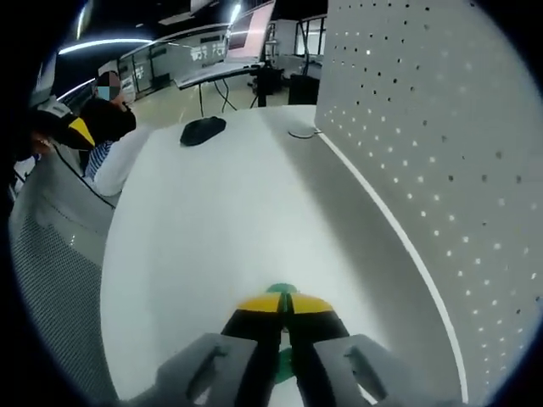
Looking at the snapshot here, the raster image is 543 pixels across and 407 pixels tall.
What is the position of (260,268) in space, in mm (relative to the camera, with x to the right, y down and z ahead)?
(-21, 56, 160)

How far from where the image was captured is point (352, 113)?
0.213 m

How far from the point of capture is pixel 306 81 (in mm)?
1948

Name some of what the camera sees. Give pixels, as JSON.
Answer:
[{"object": "green hook", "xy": [282, 290]}]

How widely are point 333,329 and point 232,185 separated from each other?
206 millimetres

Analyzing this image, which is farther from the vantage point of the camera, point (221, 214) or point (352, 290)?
point (221, 214)

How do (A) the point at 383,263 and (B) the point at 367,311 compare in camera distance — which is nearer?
(B) the point at 367,311

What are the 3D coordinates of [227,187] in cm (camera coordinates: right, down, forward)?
(-7.2, -2.7, 22.5)

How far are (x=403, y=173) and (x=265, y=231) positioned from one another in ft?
0.538

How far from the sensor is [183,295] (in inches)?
5.29

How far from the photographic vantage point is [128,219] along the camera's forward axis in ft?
0.599

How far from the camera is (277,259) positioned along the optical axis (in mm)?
166

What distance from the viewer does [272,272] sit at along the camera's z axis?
158mm

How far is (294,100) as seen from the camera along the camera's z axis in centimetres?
225.1

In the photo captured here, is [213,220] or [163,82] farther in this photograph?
[163,82]

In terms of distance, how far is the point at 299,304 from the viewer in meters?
0.083

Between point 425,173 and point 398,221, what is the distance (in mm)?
72

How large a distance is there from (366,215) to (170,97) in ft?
17.046
